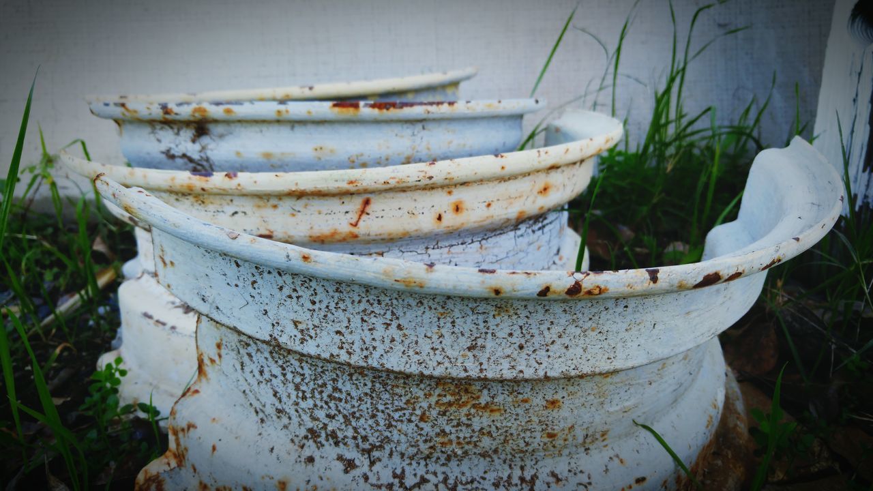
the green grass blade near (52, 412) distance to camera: 14.1 in
